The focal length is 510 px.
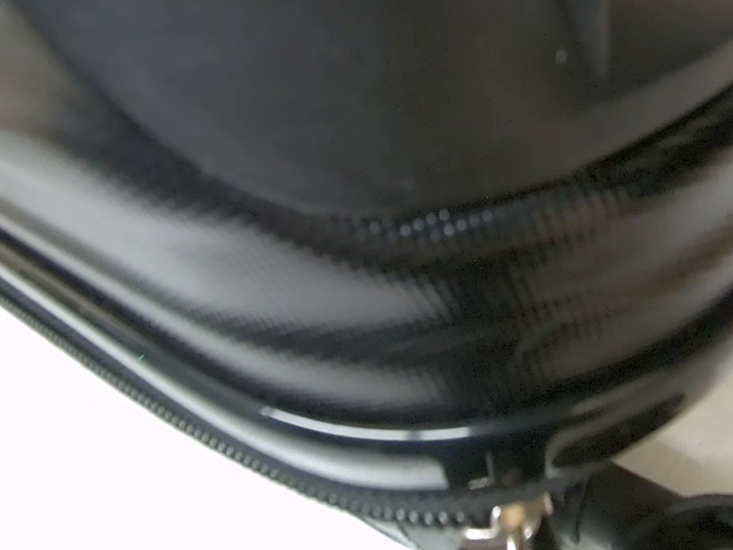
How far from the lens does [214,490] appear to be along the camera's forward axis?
20.1cm

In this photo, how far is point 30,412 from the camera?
0.255 metres

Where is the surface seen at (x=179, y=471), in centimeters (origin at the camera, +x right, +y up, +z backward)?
(-6.3, -6.5, -21.1)

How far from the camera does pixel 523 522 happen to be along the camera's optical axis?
8.1 cm

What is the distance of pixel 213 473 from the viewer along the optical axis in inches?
8.12

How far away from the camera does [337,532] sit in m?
0.176

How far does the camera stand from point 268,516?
0.619 feet

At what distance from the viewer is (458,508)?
0.277ft

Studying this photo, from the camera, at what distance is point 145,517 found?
0.205 meters

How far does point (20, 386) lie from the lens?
0.268 metres
